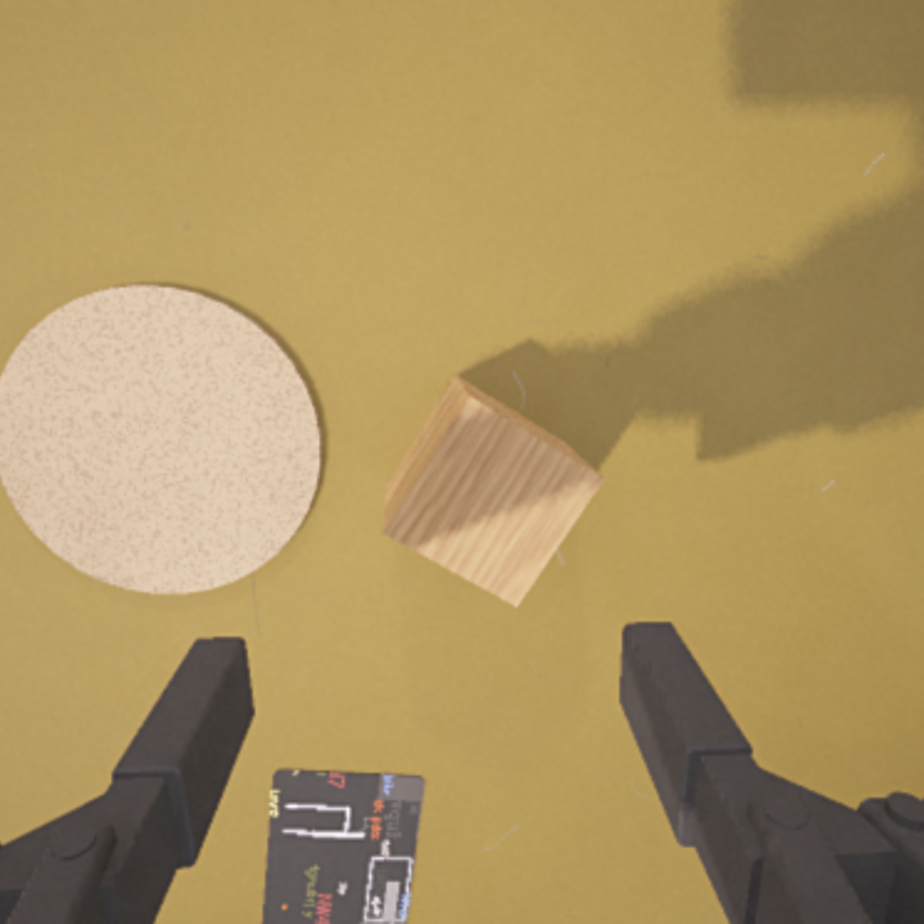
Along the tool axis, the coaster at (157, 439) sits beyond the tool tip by 8.5 cm.
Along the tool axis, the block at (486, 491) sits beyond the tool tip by 5.2 cm.
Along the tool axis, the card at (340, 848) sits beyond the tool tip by 8.4 cm.
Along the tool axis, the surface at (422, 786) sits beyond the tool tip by 8.6 cm.
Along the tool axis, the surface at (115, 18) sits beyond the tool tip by 9.4 cm.
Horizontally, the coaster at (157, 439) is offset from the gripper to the left.
